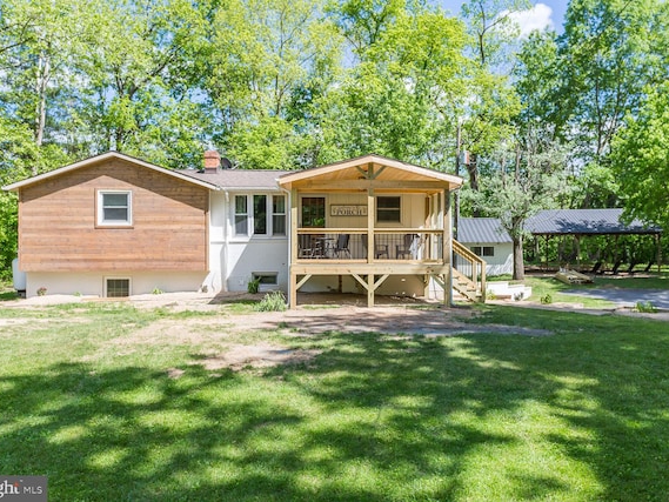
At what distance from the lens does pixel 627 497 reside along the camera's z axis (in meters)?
3.16

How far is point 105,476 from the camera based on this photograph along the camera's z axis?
138 inches

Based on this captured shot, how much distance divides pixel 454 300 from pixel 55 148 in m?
21.0

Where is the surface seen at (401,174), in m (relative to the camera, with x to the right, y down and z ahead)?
(1.86, -2.11, 12.22)

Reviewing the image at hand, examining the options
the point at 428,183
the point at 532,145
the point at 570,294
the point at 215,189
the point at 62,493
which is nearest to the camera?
the point at 62,493

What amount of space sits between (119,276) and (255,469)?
1333 cm

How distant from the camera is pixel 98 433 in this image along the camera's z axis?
13.9 feet

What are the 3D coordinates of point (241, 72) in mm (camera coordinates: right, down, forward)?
(-5881, -11341, 28281)

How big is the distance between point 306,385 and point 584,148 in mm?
36810

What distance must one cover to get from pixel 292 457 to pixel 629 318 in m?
10.2

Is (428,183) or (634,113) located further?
(634,113)

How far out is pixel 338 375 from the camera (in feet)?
19.2

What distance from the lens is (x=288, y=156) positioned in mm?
26569

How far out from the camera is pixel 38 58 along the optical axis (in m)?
23.3

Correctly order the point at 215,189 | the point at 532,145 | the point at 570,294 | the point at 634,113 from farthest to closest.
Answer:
the point at 634,113 → the point at 532,145 → the point at 570,294 → the point at 215,189

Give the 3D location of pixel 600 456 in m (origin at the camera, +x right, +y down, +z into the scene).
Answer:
(2.24, 1.74, 3.71)

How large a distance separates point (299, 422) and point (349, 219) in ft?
35.9

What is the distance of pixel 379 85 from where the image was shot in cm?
2498

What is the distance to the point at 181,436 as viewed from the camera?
4151 mm

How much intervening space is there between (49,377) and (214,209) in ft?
32.8

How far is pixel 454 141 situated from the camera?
26.7m

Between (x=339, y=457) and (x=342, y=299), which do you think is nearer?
(x=339, y=457)
